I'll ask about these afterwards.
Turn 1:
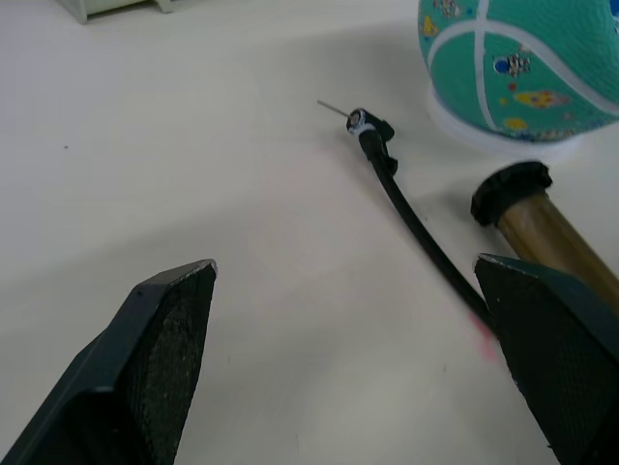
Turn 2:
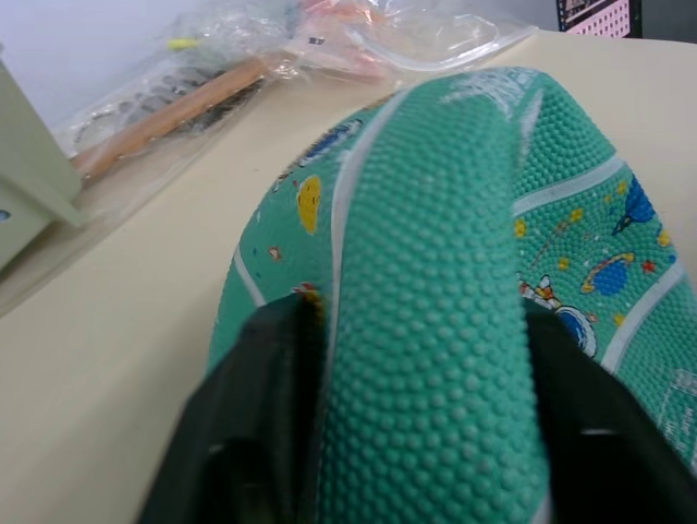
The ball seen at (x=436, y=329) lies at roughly 0.061 m from the camera.
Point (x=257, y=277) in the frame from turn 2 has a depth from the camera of 0.119 m.
